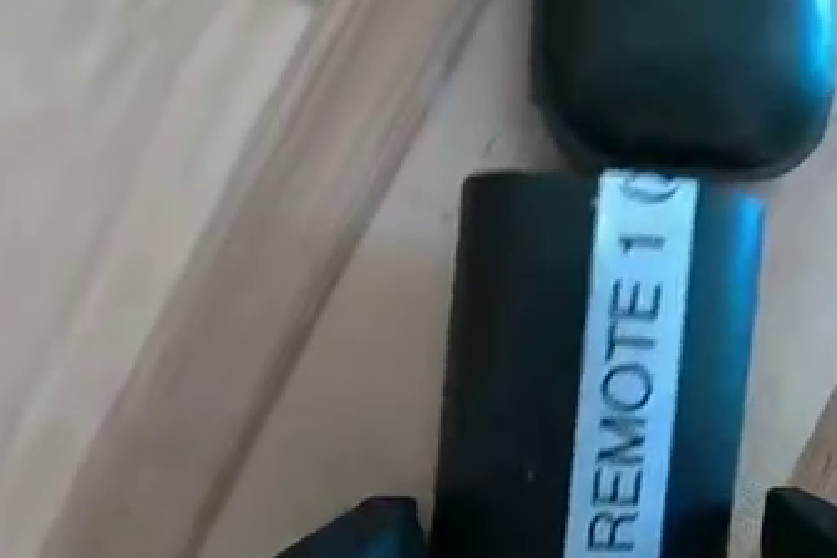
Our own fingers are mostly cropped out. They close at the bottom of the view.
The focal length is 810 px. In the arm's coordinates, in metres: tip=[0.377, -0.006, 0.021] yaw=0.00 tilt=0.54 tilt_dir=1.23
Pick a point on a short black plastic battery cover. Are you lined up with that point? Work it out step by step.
Short black plastic battery cover: at (594, 422)
Where the gripper would land: (596, 530)
Gap right in the picture ≈ -0.005 m
Gap up in the picture ≈ 0.013 m
Picture right, in the arm's axes = (cos(yaw), sin(yaw)) = (cos(0.00), sin(0.00)) = (1.000, 0.000)
Picture up, in the arm's axes = (-sin(yaw), cos(yaw)) = (0.000, 1.000)
Move = gap right × picture right + gap up × picture up = -0.005 × (1.000, 0.000) + 0.013 × (0.000, 1.000) = (-0.005, 0.013) m
New position = tip + move = (0.377, -0.006) + (-0.005, 0.013) = (0.372, 0.007) m
Distance to move = √((-0.005)² + 0.013²) = 0.014 m
Lined up (within 0.02 m)? 0.014 < 0.02, so yes
